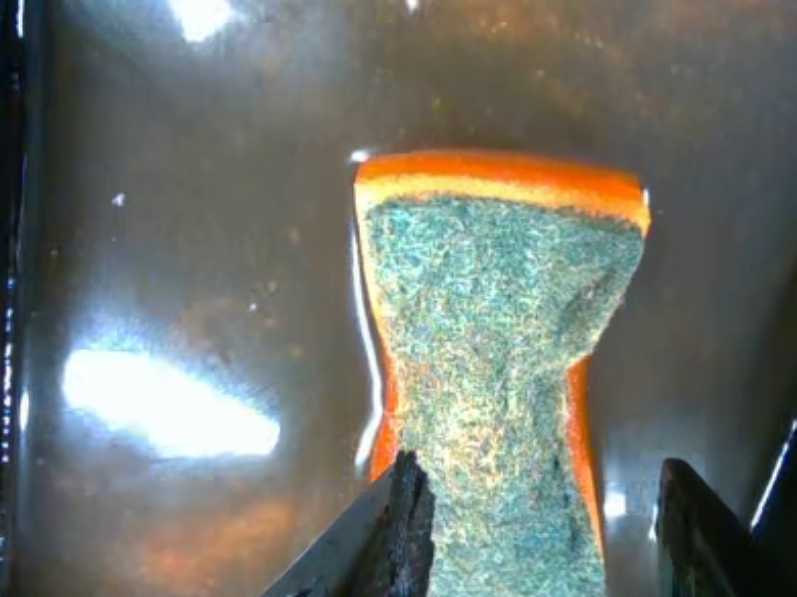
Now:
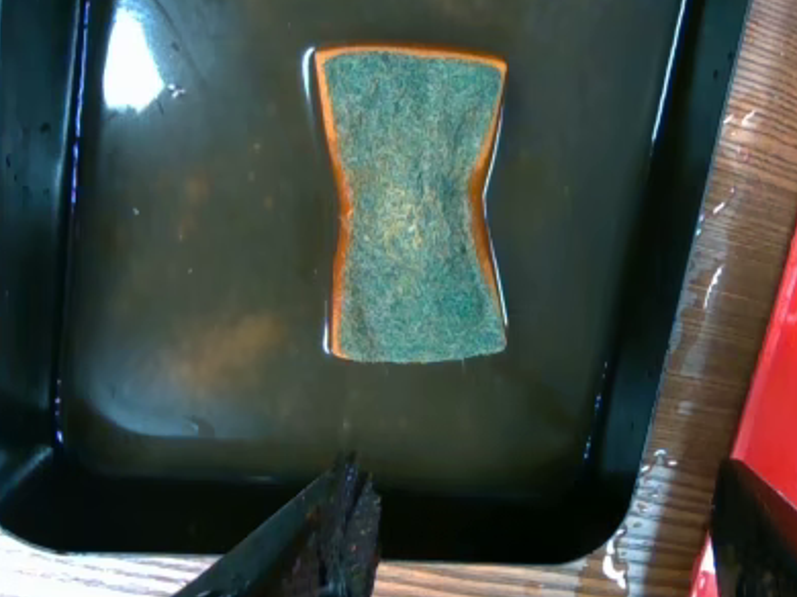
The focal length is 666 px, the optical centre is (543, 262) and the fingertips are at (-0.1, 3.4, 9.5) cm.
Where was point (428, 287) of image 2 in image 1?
[503, 531]
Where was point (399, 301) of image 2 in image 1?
[460, 545]
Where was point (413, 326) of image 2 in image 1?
[478, 576]
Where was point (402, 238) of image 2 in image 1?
[471, 473]
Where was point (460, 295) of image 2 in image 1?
[547, 530]
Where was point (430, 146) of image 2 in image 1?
[522, 340]
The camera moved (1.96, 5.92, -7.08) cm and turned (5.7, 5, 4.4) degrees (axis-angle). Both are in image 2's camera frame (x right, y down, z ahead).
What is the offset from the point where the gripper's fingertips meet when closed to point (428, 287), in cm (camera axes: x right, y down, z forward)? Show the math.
Match in image 1: (503, 531)
Lens distortion: small
Corrected for the turn = (503, 531) rotated by (-5.7, -5, -4.4) degrees = (466, 619)
Parallax in y = 619 − 287 = 332 px
Pixels from centre = 619 − 262 = 357 px
Depth = (focal length × move down − pixels from centre × move ahead) / parallax = (666 × 5.92 − 357 × (-7.08)) / 332 = (3942.72 − (-2527.56)) / 332 = 6470.28 / 332 = 19.5 cm
Right of the camera = (x − centre x) × depth / focal length = (428 − 543) × 19.5 / 666 = -3.4 cm
Down from the camera = (y − centre y) × depth / focal length = (287 − 262) × 19.5 / 666 = 0.7 cm
Offset = (right, down, depth) − fingertips = (-3.4, 0.7, 19.5) − (-0.1, 3.4, 9.5) = (-3.3, -2.7, 10.0) cm
Between the fingers? no
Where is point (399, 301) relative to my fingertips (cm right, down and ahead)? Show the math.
Match in image 1: (460, 545)
Lens distortion: small
Corrected for the turn = (460, 545) rotated by (-5.7, -5, -4.4) degrees = (421, 640)
Parallax in y = 640 − 301 = 339 px
Pixels from centre = 640 − 262 = 378 px
Depth = (focal length × move down − pixels from centre × move ahead) / parallax = (666 × 5.92 − 378 × (-7.08)) / 339 = (3942.72 − (-2676.24)) / 339 = 6618.96 / 339 = 19.5 cm
Right of the camera = (x − centre x) × depth / focal length = (399 − 543) × 19.5 / 666 = -4.2 cm
Down from the camera = (y − centre y) × depth / focal length = (301 − 262) × 19.5 / 666 = 1.1 cm
Offset = (right, down, depth) − fingertips = (-4.2, 1.1, 19.5) − (-0.1, 3.4, 9.5) = (-4.1, -2.3, 10.0) cm
Between the fingers? no
